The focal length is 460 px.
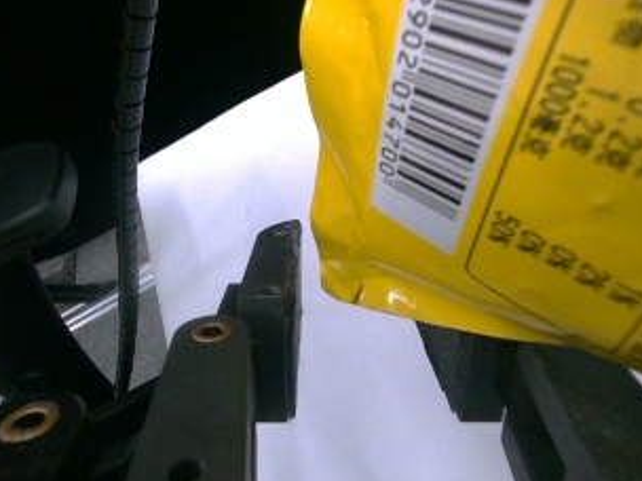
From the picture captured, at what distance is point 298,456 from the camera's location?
0.197 m

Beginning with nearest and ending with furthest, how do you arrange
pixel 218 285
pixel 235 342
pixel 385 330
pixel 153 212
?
pixel 235 342, pixel 385 330, pixel 218 285, pixel 153 212

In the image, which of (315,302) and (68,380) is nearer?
(315,302)

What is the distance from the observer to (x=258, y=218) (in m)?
0.293

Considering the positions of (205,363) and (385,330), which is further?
(385,330)

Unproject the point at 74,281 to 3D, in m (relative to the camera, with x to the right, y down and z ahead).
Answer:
(-0.717, 0.120, 1.335)

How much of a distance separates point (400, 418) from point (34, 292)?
24.3 cm

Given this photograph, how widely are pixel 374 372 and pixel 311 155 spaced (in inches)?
6.28

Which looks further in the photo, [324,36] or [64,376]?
[64,376]

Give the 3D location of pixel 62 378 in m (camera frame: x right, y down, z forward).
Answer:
(-0.194, 0.104, 0.343)

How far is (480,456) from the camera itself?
173 mm

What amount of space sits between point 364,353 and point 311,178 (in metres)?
0.127

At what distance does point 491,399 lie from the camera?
84 millimetres

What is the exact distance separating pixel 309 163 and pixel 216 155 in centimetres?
8.4

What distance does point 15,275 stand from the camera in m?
0.278

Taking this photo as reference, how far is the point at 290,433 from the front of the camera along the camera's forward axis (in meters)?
0.204

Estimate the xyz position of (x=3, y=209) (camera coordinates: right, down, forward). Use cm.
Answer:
(-16.2, -1.6, 23.3)

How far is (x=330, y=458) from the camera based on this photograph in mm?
192

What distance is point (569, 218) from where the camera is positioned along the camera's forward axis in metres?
0.049

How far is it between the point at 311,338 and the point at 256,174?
0.137 m

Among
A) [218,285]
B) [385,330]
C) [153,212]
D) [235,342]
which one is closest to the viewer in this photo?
[235,342]

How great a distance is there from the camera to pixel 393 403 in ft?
0.644

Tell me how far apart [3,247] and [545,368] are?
0.827 feet
